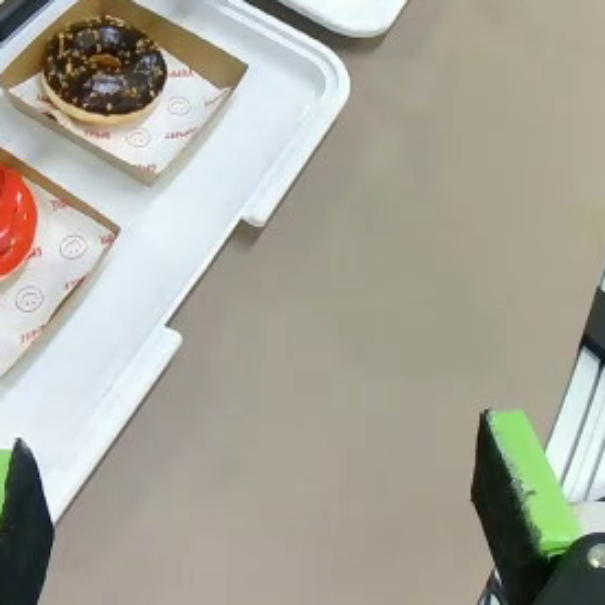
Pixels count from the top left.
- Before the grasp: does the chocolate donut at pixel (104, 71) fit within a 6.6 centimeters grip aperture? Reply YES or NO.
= NO
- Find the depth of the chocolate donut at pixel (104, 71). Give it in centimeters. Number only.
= 57.4
